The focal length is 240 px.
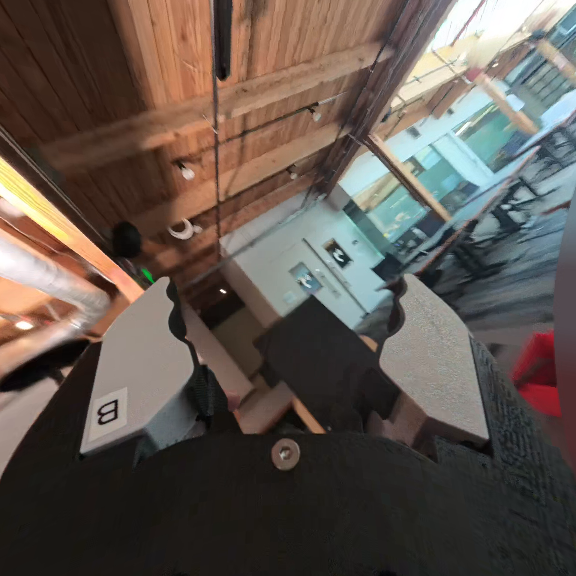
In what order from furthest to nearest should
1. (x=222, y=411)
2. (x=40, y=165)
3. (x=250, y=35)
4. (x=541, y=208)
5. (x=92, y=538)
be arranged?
1. (x=541, y=208)
2. (x=250, y=35)
3. (x=40, y=165)
4. (x=222, y=411)
5. (x=92, y=538)

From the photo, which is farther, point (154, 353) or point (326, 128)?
point (326, 128)

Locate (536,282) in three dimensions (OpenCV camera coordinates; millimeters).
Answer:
(2373, -56, 2304)

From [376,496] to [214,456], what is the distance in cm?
3.2

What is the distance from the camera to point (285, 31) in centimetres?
239.7

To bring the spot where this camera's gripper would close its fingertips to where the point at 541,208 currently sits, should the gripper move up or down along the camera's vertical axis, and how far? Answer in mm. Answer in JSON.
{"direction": "up", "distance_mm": 1214}

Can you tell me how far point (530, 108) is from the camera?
16.346 ft

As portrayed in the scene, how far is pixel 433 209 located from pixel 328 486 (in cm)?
541.3

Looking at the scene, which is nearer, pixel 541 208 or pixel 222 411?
pixel 222 411

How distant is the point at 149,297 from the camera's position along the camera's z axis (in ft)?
0.337

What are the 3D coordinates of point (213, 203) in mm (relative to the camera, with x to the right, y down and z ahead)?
(-1060, -1201, 3437)

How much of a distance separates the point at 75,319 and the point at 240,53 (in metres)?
3.289

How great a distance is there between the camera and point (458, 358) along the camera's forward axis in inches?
2.93

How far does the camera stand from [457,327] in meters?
0.086

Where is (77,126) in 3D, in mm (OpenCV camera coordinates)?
(-1651, -1263, 1893)

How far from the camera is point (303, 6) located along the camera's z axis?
7.583ft

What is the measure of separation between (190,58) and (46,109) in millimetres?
1145

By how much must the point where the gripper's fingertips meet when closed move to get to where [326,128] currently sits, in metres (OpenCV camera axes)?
(0.695, -2.884, 4.243)

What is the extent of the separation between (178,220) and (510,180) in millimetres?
4576

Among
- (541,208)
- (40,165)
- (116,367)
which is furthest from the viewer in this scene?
(541,208)

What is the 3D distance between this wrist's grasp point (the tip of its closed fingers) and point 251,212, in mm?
5103

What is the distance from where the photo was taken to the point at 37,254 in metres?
1.715

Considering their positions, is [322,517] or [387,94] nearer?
[322,517]

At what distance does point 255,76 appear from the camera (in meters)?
2.581

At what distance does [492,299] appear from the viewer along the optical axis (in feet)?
8.453

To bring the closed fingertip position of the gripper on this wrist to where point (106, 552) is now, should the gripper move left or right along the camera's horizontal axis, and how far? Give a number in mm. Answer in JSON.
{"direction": "left", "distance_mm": 28}

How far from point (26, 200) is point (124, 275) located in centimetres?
127.7
